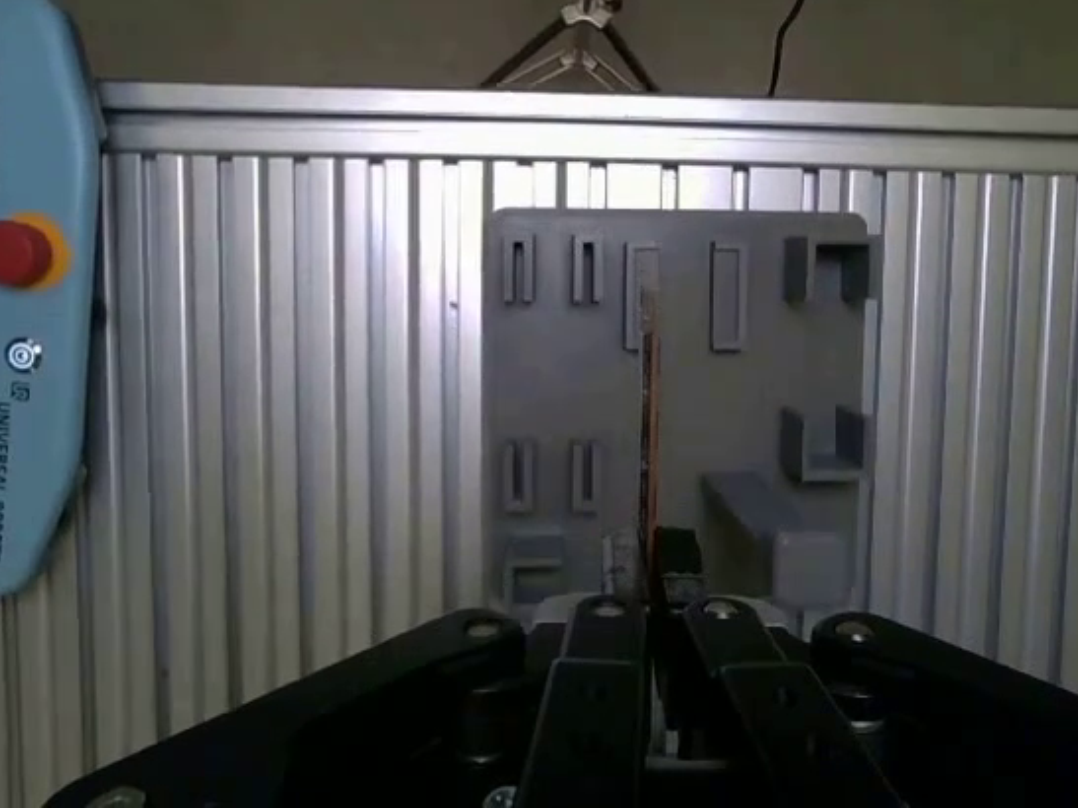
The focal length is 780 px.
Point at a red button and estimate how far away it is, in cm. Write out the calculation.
Position in the image: (8, 251)
Endpoints: (11, 221), (11, 284)
Size in the image = 284 - 221 = 63 px
True size ≈ 2.9 cm
Depth = focal length * true size / size in the image = 780 * 2.9 / 63 = 35.9 cm
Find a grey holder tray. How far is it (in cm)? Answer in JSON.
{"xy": [602, 375], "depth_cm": 42.3}
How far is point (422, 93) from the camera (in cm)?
41.4
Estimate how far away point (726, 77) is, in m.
1.188
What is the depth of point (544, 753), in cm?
7.9
